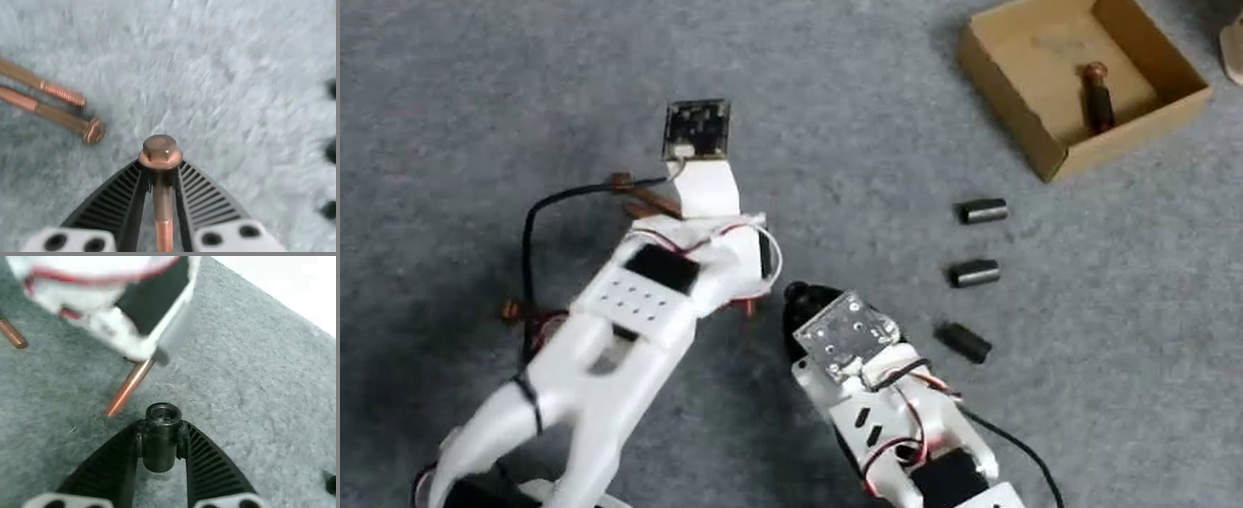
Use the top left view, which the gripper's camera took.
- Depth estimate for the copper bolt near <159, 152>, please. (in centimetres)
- around 11.3 centimeters
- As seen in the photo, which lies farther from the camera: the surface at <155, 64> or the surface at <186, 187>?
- the surface at <155, 64>
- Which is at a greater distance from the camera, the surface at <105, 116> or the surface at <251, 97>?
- the surface at <251, 97>
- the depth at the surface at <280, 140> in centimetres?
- around 20.4 centimeters
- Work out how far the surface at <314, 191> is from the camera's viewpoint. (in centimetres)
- around 20.5 centimeters
